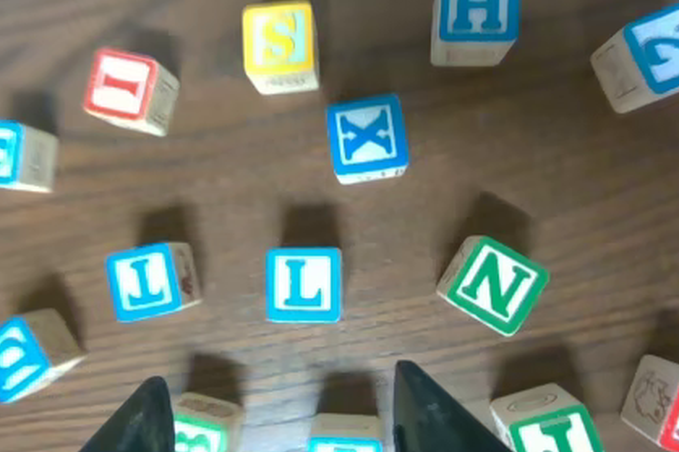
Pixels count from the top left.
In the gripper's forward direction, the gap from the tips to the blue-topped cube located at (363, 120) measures 5.6 in.
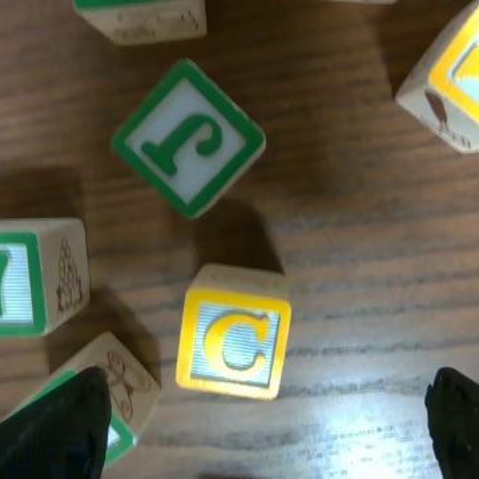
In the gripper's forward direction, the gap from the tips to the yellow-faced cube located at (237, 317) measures 1.0 in.
